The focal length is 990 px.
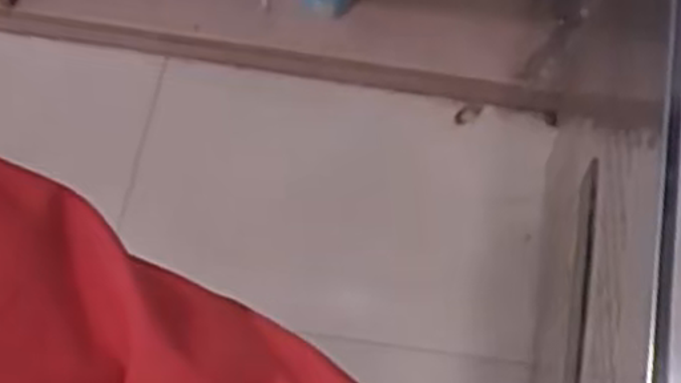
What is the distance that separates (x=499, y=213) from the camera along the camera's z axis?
1243mm

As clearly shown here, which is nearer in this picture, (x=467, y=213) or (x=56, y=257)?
(x=56, y=257)

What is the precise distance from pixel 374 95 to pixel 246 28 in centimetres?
18.5

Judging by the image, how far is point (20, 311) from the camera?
0.782ft

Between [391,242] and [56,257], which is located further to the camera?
[391,242]

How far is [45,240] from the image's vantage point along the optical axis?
25.5cm

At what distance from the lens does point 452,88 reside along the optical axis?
128.0 cm

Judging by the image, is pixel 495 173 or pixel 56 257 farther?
pixel 495 173

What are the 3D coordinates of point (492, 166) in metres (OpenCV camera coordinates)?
(0.198, -0.032, 1.266)

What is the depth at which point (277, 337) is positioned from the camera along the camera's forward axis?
32.1cm

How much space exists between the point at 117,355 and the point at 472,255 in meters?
0.998

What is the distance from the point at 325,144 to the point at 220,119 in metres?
0.142

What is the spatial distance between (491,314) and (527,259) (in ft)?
0.281

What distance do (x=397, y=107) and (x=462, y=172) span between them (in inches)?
5.07

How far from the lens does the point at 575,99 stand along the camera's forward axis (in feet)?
4.042

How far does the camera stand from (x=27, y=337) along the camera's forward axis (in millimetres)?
238

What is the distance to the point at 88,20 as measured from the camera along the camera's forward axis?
4.312 ft

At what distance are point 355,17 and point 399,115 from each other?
0.457 feet

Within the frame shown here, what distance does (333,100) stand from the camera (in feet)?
4.363

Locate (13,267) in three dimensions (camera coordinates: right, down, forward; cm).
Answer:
(-7.7, 1.8, 24.2)

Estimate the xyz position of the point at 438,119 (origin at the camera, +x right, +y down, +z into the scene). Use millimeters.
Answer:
(131, -96, 1310)
